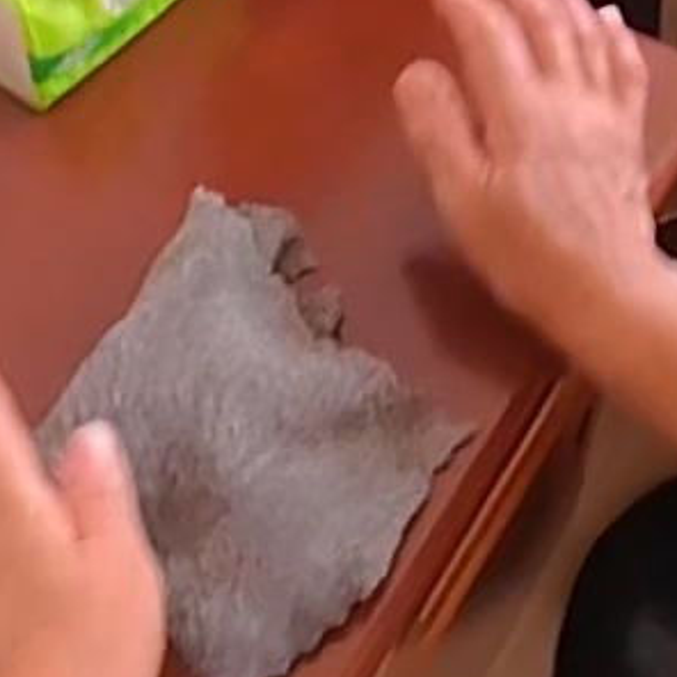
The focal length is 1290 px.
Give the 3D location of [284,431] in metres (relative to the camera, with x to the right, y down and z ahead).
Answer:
(-0.019, 0.032, 0.466)

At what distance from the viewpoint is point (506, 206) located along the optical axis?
465 mm

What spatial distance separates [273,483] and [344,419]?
1.36 inches

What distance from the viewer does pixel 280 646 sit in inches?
17.32

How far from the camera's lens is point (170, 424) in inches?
18.14

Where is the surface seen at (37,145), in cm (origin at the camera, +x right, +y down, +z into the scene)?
(-13.7, -8.8, 58.9)

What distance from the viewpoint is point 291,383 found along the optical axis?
1.544ft

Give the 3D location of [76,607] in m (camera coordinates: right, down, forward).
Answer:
(-0.072, 0.073, 0.374)

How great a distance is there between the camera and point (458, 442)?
1.583ft

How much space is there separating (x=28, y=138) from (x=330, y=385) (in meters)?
0.211

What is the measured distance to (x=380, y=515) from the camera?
1.512 ft

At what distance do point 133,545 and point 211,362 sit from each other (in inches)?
3.53

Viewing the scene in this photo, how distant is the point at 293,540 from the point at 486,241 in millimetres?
125

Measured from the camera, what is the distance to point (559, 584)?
95.7cm

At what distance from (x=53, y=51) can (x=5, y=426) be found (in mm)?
195

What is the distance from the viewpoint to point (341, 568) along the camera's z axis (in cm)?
45.1

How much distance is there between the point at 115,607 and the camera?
1.239 ft

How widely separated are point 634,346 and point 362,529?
0.372ft
